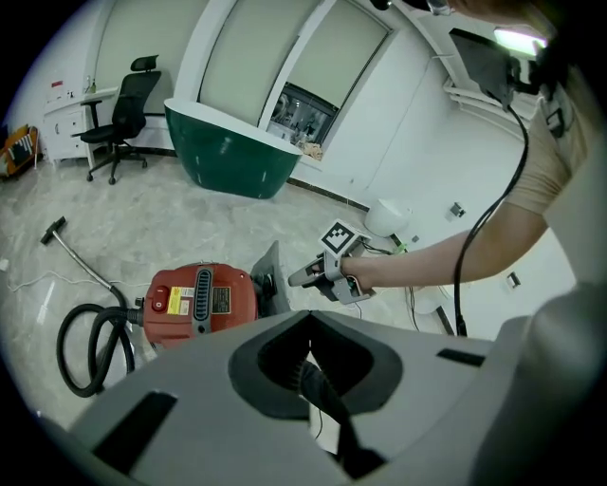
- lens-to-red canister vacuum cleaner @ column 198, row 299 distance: 8.6 inches
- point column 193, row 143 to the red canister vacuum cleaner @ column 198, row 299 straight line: 44.4 inches
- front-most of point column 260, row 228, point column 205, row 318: Point column 205, row 318
